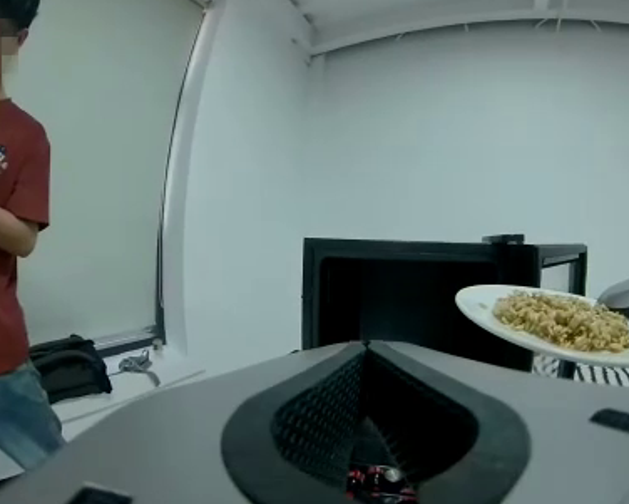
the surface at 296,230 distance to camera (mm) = 2058
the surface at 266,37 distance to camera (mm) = 1513
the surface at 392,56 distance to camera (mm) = 1651
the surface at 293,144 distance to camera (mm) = 1926
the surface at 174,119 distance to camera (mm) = 1339
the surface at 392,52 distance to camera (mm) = 1649
